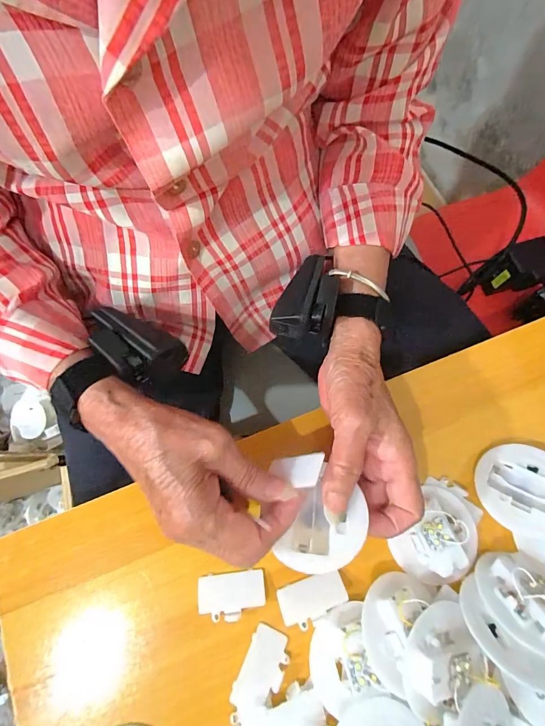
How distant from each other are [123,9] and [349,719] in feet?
1.218

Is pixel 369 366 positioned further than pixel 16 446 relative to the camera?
No

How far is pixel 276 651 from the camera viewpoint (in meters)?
0.249

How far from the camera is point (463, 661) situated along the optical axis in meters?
0.218

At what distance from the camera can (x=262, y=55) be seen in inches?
6.18

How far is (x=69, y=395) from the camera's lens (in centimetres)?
21.9

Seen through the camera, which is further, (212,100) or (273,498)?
(273,498)

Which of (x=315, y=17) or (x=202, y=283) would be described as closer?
(x=315, y=17)

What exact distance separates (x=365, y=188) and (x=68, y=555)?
0.358 m

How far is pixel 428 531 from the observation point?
0.258 meters

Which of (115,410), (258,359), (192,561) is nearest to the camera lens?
(115,410)

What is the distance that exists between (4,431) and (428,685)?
2.644 ft

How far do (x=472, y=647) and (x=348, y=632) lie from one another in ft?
0.253

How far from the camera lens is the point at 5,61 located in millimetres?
135

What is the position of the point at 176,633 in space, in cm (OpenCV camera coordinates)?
(-7.0, 19.5, 25.6)

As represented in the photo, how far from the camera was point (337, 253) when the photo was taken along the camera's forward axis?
285mm

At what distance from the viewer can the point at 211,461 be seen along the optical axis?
0.212 meters

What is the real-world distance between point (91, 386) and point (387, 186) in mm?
252

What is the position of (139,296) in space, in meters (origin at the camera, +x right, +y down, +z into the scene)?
(-0.104, -0.053, 0.278)

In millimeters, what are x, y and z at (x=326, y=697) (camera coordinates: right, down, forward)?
(35, 219, 232)

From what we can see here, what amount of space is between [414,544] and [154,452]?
204 millimetres

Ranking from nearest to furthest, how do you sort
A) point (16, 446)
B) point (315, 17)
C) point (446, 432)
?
point (315, 17), point (446, 432), point (16, 446)

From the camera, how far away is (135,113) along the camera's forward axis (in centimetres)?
15.9
